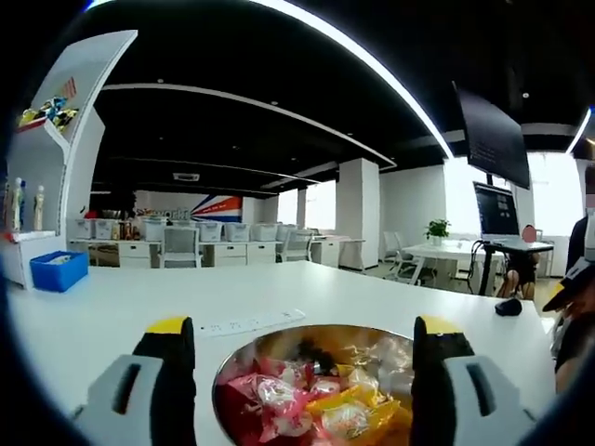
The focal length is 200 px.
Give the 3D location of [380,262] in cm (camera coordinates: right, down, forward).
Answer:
(186.3, 88.7, 449.6)

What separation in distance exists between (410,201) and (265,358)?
4.947 metres

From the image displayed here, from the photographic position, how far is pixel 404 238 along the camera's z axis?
4.362 m

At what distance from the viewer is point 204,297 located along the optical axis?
48.3cm

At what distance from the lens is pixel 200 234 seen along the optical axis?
195.8 centimetres

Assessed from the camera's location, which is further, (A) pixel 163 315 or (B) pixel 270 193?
(B) pixel 270 193

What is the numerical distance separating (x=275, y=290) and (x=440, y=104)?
317.2 centimetres

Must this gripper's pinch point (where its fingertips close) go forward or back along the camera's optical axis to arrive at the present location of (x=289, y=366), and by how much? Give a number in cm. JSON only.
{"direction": "forward", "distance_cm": 4.7}

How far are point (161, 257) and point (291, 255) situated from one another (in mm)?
1695

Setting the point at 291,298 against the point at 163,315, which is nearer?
the point at 163,315

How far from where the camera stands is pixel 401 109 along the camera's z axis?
7.779 ft

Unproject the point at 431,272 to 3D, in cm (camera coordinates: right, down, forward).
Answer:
(143.3, 52.3, 182.8)

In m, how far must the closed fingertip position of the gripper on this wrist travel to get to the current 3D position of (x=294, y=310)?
0.368

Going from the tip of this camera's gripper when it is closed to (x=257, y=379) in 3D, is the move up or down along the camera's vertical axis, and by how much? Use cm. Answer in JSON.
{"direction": "down", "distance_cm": 9.2}

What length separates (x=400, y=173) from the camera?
4534mm

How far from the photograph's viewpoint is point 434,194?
3792 millimetres

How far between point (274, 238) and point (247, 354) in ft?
8.064

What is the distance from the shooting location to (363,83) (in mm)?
1958

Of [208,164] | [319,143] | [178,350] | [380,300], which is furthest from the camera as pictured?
[208,164]

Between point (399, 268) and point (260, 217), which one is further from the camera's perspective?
point (260, 217)

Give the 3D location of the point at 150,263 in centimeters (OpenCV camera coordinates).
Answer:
(-167.6, 40.3, 161.2)

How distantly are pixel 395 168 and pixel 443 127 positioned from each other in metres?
2.171

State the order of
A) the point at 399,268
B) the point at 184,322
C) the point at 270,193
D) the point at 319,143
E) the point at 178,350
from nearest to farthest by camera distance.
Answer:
the point at 178,350 < the point at 184,322 < the point at 399,268 < the point at 319,143 < the point at 270,193

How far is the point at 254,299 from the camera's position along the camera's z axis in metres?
0.516

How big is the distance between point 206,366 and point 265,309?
0.249 m

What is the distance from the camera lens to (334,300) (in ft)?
1.739

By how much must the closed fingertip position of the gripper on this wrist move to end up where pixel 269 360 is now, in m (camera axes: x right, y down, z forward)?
(-0.035, 0.093, 0.048)
